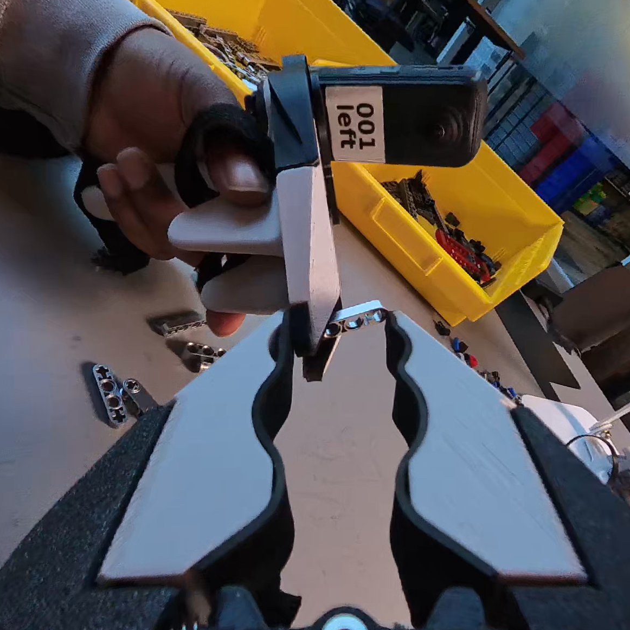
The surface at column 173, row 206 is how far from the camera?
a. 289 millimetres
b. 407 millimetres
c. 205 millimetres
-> c. 205 millimetres
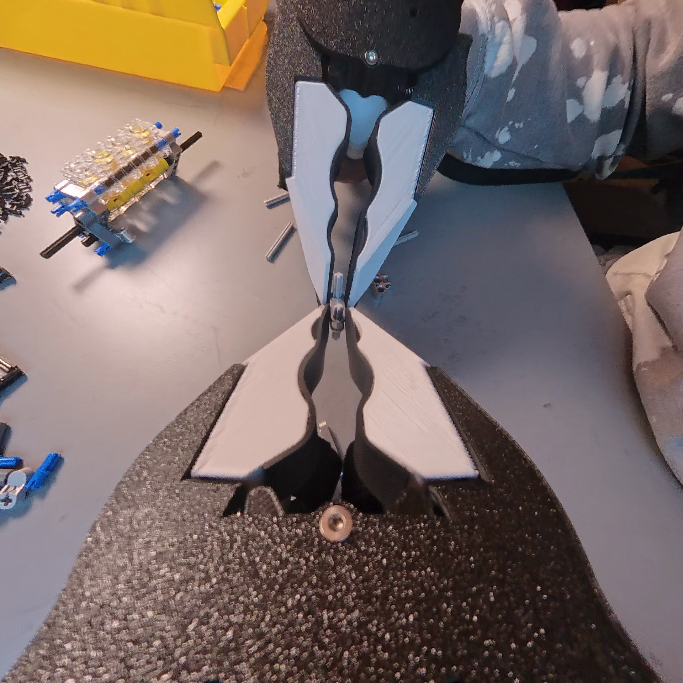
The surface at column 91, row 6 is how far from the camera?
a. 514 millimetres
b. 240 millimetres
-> b. 240 millimetres
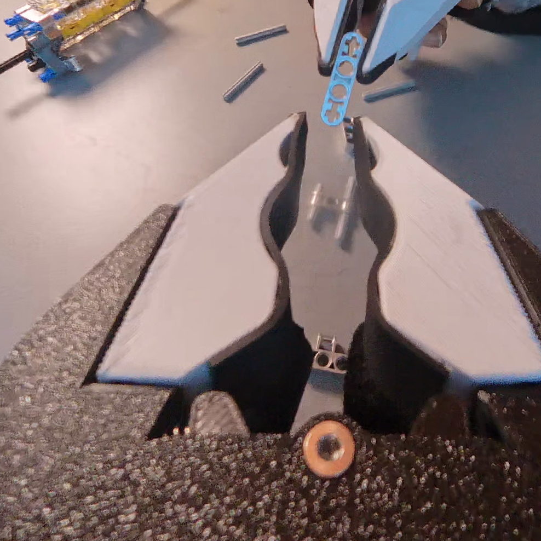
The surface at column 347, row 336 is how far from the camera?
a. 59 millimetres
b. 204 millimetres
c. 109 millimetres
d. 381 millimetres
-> b. 204 millimetres
